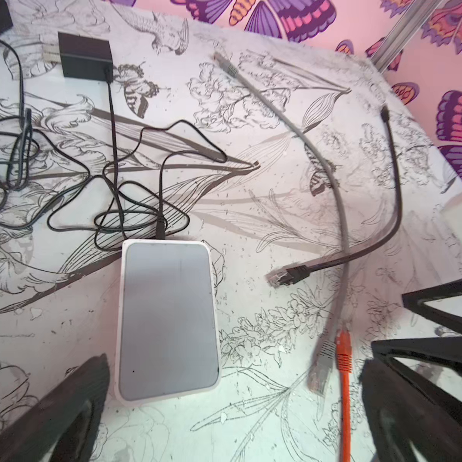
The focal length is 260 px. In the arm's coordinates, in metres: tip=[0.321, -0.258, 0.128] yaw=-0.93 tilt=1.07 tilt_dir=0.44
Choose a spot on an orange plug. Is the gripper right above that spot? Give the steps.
Orange plug: at (344, 350)
Spot straight below the gripper: (179, 389)
Offset right in the picture ≈ 0.149 m
Offset up in the picture ≈ 0.030 m
Picture right, in the arm's axes = (cos(yaw), sin(yaw)) = (cos(-0.93), sin(-0.93)) = (0.598, -0.802)
Picture up, in the arm's axes = (-sin(yaw), cos(yaw)) = (0.802, 0.598)
Move = offset right × picture right + offset up × picture up = 0.149 × (0.598, -0.802) + 0.030 × (0.802, 0.598) = (0.113, -0.102) m
New position = tip + move = (0.321, -0.258) + (0.113, -0.102) = (0.434, -0.360) m
Length of the move = √(0.113² + (-0.102)²) = 0.152 m
Lined up (within 0.02 m)? 0.152 ≥ 0.02, so no
